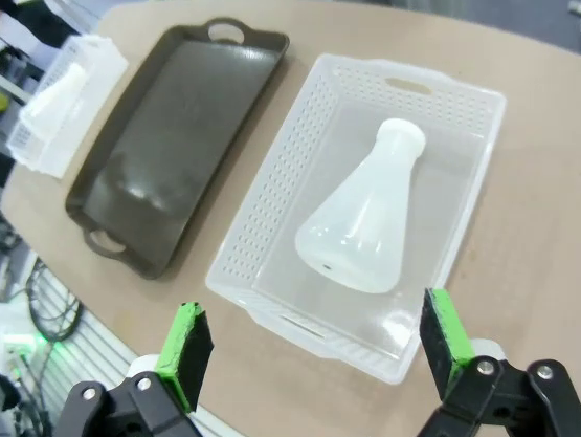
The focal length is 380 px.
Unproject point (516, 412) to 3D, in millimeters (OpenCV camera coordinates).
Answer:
(60, 52, 79)

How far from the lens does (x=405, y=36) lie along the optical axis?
1.534 ft

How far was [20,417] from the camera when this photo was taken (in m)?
0.696

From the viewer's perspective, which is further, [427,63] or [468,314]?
[427,63]

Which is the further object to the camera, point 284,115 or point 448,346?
point 284,115

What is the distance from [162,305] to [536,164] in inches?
19.46

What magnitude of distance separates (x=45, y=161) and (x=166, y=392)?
2.248 ft

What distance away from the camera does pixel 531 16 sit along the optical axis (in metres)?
1.346

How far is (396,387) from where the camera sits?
1.143 ft

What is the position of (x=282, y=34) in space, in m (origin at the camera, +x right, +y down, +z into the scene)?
(-0.014, -0.268, 0.508)

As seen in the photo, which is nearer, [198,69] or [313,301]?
[313,301]

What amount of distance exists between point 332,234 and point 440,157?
0.169 meters

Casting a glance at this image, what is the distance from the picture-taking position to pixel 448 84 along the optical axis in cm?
34.5

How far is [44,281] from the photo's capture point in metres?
0.800

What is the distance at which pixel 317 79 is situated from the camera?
415 mm

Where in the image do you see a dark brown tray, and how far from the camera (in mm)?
(172, 125), 569 mm

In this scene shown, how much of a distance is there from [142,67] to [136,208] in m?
0.265

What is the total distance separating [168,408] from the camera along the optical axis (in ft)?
0.270
